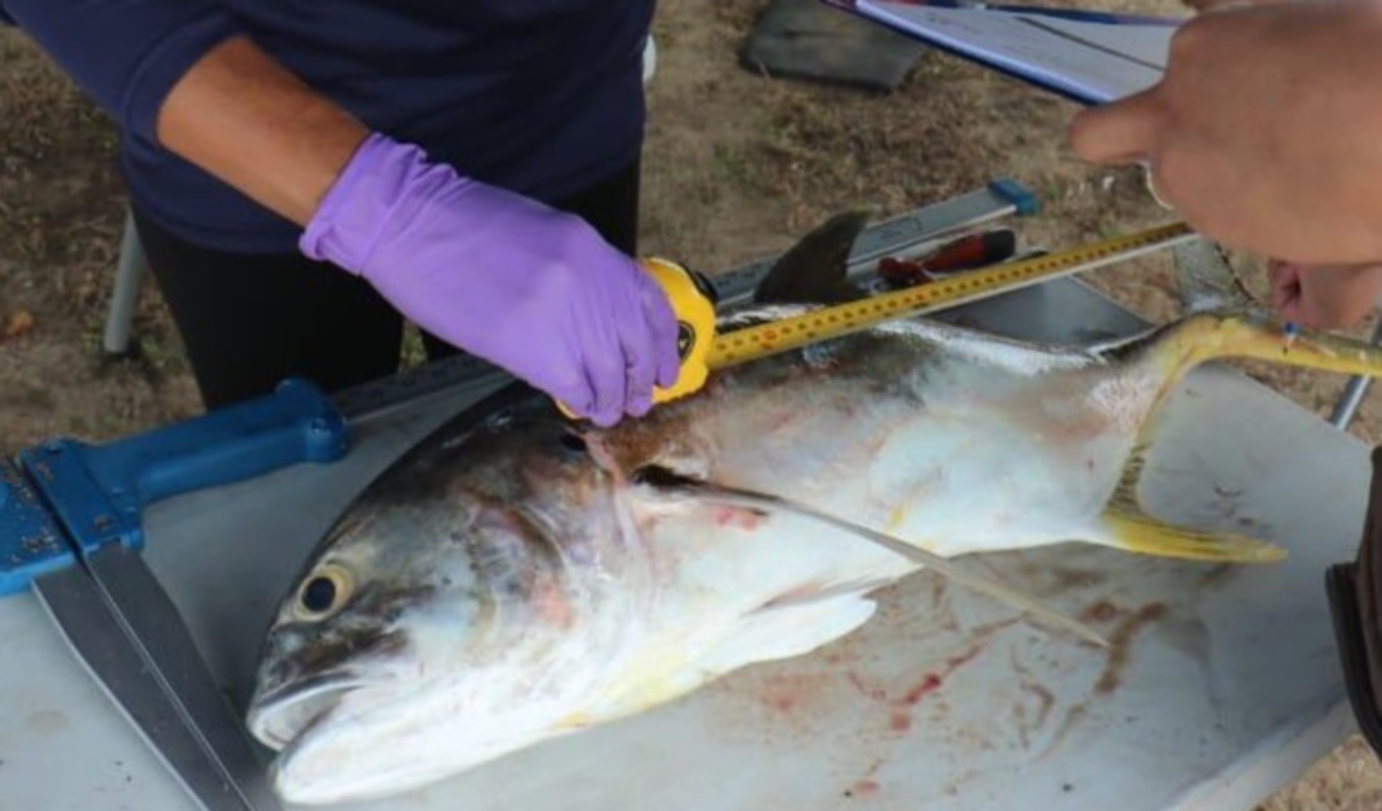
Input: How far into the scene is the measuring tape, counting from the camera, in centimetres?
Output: 117.3
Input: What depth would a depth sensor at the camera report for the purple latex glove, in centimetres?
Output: 108.0
